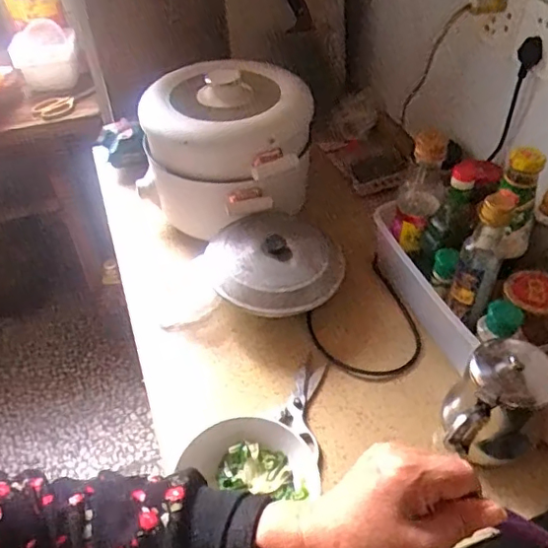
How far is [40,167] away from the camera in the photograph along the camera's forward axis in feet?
4.71

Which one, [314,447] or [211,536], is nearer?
[211,536]

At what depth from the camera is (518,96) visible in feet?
2.44

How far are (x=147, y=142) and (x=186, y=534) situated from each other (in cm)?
61.3

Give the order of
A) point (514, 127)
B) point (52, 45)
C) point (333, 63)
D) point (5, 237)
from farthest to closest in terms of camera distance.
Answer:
point (5, 237), point (52, 45), point (333, 63), point (514, 127)

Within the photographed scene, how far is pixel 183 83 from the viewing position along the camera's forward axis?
0.83 metres

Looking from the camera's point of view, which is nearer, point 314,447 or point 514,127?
point 314,447

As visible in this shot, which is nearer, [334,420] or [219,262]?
[334,420]

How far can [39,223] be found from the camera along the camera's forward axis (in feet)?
5.18

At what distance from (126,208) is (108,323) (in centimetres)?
77.9

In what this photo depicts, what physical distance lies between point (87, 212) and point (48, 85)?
406 millimetres

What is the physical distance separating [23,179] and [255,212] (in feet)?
3.05

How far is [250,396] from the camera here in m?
0.72

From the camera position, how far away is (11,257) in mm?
1647

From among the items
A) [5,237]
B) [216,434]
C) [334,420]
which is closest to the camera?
[216,434]

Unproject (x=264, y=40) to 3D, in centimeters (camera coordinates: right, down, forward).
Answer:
(-2.0, -50.0, 117.3)

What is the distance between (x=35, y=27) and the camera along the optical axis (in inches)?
54.97

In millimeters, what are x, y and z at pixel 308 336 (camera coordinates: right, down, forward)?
(48, 88, 773)

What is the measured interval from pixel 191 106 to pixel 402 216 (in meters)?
0.35

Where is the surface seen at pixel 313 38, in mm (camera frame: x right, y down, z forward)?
(78, -458, 1066)

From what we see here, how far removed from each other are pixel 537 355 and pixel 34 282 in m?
1.50

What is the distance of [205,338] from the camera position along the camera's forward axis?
793 millimetres

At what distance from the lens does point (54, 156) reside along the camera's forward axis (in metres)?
1.42
